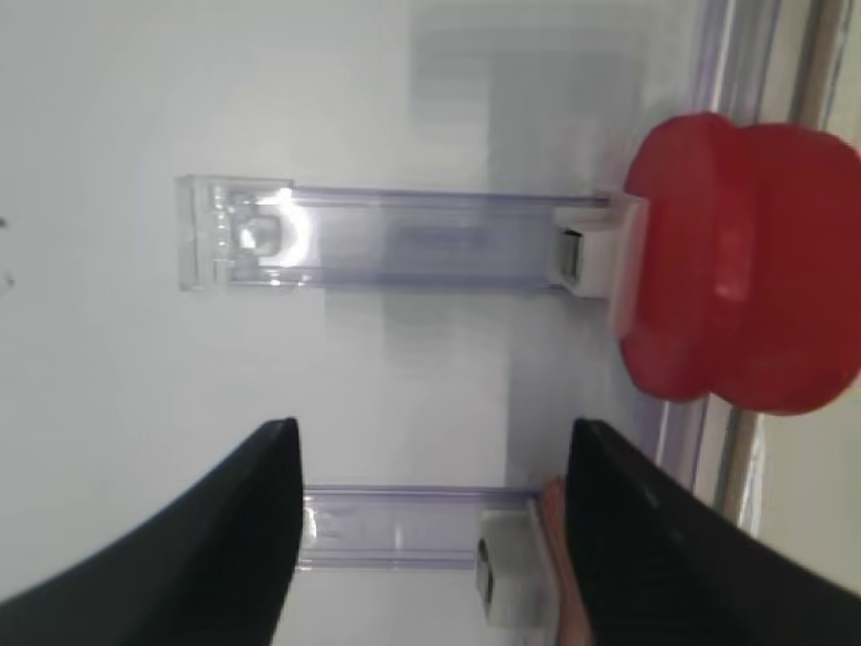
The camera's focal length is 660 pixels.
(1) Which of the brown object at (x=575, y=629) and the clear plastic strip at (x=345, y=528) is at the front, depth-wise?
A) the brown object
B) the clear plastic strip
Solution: A
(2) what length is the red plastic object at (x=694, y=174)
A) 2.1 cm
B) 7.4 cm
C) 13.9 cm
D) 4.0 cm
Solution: B
